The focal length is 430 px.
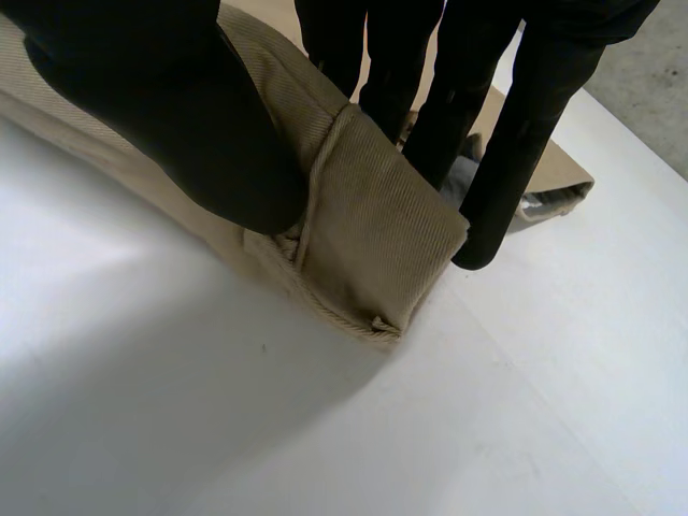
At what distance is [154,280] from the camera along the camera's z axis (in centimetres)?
14.6

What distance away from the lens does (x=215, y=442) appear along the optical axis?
124 millimetres

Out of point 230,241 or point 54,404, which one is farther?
point 230,241

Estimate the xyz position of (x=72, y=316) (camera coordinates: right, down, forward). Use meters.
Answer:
(-0.081, 0.019, 0.128)

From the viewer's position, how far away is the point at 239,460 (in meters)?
0.124

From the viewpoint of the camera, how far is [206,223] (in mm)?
160

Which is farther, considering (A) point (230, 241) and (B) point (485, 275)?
(B) point (485, 275)

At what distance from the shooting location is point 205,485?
117 mm

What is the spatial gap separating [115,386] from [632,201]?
457 mm

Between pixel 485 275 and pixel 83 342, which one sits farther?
pixel 485 275

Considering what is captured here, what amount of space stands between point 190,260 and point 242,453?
0.228ft

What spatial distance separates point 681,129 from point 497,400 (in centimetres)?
58.0

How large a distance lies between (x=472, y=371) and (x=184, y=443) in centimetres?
12.1

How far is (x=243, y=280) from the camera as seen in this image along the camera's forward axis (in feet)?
0.524

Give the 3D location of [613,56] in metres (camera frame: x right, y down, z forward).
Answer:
(0.383, -0.278, 0.588)

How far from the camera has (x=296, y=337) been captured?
0.156 meters

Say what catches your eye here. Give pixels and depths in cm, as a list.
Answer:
- table (161,410): 12.3 cm

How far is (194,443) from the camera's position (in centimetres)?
12.2
